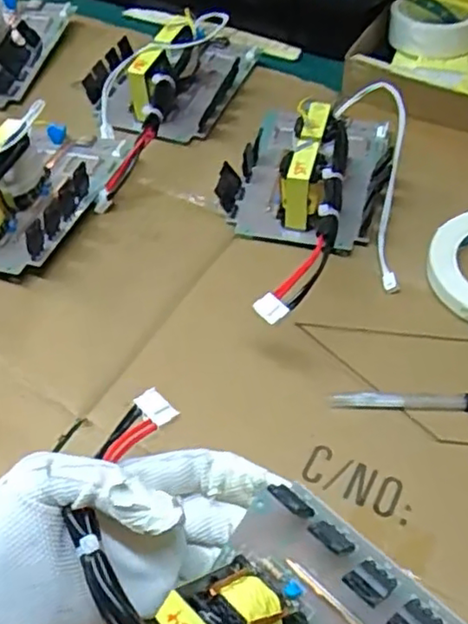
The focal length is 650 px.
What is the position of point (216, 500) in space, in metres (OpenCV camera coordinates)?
(-0.009, 0.090, 0.304)

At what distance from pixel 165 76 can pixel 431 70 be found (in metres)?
0.26

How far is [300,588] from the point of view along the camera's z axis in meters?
0.27

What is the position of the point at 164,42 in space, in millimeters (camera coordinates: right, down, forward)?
(-60, -233, 581)

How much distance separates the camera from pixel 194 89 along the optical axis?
2.046 ft

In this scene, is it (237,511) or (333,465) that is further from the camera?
(333,465)

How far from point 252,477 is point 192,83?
0.45 metres

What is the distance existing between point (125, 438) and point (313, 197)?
0.819 ft

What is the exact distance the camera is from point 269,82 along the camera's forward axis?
25.65 inches

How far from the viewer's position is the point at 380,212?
49.6 centimetres

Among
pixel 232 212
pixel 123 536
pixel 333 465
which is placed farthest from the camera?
pixel 232 212

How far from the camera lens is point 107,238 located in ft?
1.66

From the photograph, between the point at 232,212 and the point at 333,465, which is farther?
the point at 232,212

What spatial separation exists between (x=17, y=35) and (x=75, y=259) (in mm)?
304

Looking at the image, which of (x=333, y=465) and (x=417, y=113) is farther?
(x=417, y=113)

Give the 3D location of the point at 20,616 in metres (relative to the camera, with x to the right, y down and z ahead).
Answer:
(-0.091, 0.130, 0.272)

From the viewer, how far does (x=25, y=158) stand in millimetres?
496

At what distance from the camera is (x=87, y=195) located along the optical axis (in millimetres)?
510

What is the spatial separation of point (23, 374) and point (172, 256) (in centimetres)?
14.4

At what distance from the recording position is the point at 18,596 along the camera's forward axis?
26.8 centimetres

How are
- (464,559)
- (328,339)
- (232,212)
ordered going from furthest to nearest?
(232,212) → (328,339) → (464,559)

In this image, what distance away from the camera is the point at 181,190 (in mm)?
539

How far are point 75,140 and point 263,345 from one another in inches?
10.69
